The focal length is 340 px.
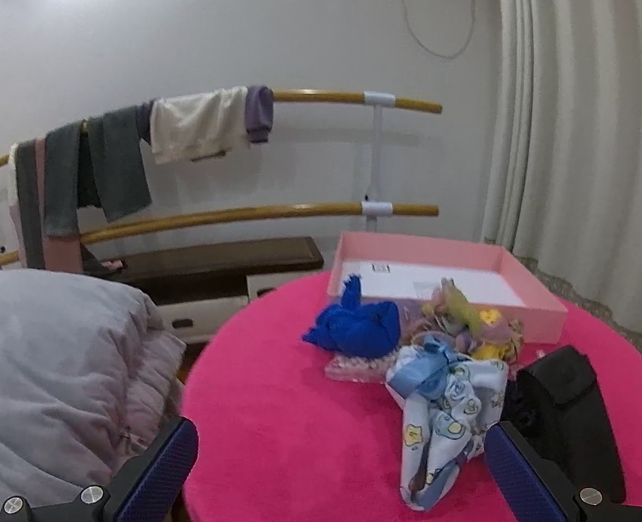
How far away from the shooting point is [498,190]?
1606mm

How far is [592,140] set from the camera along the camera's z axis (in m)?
1.09

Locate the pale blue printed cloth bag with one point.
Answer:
(441, 423)

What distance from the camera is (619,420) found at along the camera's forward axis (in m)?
0.24

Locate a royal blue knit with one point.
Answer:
[355, 325]

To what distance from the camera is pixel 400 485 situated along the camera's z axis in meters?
0.22

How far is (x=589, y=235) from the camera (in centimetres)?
116.2

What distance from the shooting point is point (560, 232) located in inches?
52.20

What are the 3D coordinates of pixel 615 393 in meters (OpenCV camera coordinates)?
(0.368, 0.147, 0.288)

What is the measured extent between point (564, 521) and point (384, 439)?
0.25 m

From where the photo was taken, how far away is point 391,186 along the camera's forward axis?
1559 mm

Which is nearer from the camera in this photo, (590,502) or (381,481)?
(590,502)

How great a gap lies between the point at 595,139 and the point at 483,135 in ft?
1.90

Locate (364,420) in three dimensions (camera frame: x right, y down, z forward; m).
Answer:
(0.040, 0.150, 0.300)

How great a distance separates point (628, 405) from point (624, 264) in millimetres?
1100

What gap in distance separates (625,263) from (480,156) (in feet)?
2.85

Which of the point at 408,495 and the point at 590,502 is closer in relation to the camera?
the point at 590,502

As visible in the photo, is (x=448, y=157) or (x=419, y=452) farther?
(x=448, y=157)

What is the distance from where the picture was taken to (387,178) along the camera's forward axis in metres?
1.55
